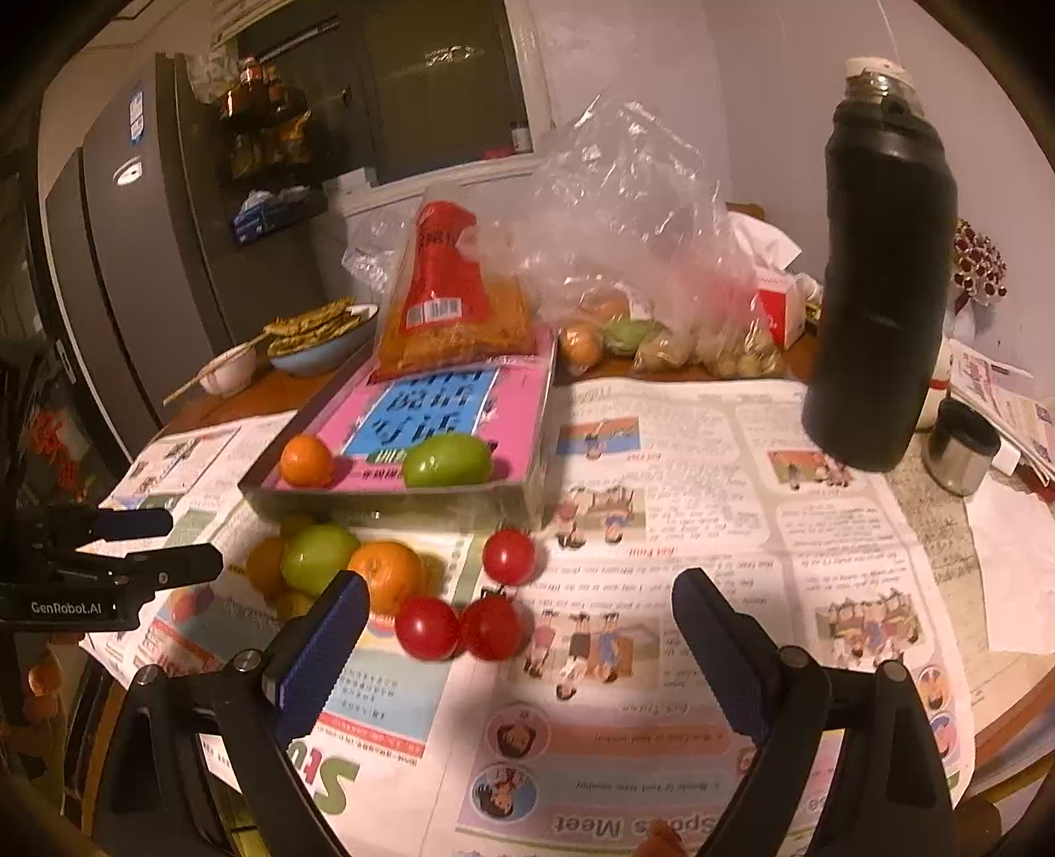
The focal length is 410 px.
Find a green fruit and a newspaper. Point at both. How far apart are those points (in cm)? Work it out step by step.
Green fruit: at (445, 459), depth: about 22.4 cm
Newspaper: at (562, 748), depth: about 13.5 cm
Gap across the image: about 13.2 cm
Depth gap = 22.4 - 13.5 = 8.9 cm
Straight-line distance = sqrt(gap across the image^2 + depth gap^2) = sqrt(13.2^2 + 8.9^2) = 15.9 cm
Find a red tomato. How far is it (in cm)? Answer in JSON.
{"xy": [426, 623], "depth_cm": 16.6}
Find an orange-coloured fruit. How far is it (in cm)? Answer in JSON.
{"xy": [305, 465], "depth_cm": 25.7}
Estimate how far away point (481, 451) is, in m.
0.235
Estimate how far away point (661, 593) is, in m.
0.186
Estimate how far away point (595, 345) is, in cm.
36.8
